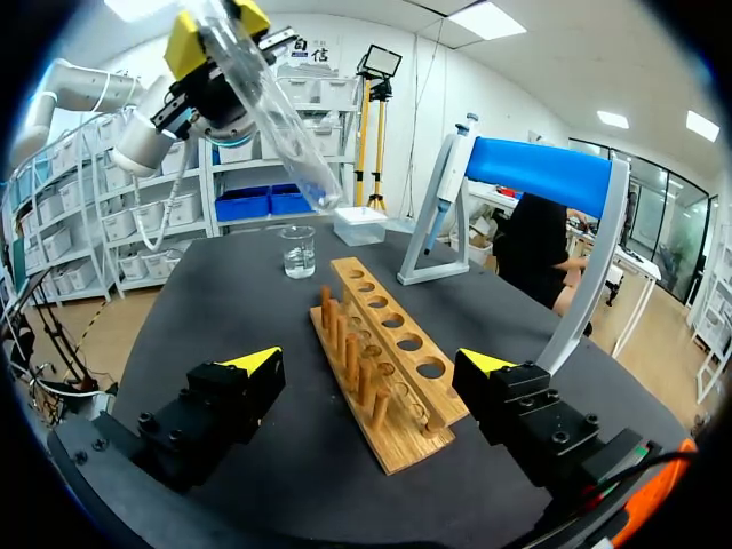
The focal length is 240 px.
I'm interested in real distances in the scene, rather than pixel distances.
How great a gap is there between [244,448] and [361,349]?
0.172 metres

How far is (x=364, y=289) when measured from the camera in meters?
0.281

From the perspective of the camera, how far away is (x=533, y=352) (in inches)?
10.62

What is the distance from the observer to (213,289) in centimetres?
37.9

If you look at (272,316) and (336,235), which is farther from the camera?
(336,235)

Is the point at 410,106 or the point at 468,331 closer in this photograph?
the point at 468,331

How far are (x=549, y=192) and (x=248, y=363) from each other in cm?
30.1

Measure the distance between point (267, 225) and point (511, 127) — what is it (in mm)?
3756

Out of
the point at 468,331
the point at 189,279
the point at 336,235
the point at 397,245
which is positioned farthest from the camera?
the point at 336,235

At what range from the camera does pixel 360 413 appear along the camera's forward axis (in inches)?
7.56

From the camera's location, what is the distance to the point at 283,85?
4.286 feet

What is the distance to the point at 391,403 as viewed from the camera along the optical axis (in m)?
0.203

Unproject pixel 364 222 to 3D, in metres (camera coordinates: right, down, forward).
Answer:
(-0.015, -0.107, 0.566)

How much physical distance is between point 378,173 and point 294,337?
1.899 meters

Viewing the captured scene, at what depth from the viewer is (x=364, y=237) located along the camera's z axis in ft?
1.929

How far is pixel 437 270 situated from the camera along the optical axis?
0.463 meters

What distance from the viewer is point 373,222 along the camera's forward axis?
0.576 meters

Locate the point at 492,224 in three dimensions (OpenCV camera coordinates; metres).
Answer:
(1.548, -0.544, 2.764)

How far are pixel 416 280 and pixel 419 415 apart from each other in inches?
10.82

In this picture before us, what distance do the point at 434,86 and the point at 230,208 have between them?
255.9 cm

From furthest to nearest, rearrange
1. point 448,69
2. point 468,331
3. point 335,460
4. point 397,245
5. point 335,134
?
point 448,69 → point 335,134 → point 397,245 → point 468,331 → point 335,460

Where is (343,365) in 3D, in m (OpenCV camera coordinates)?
(-0.029, 0.106, 0.246)

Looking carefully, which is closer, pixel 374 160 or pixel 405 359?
pixel 405 359
